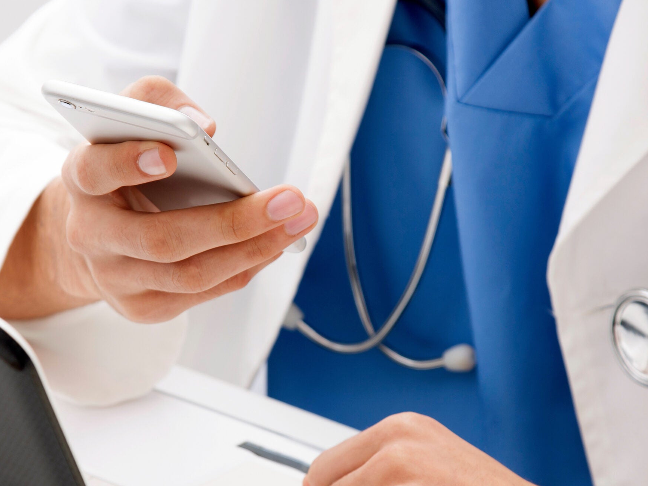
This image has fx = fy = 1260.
What depth would a depth sensor at the camera report for the white smartphone in millimetres? Roughly is fine.
Answer:
Roughly 452 millimetres.
How long is the white smartphone in actual size in millimetres? Roughly is fine.
Answer:
Roughly 113 millimetres.
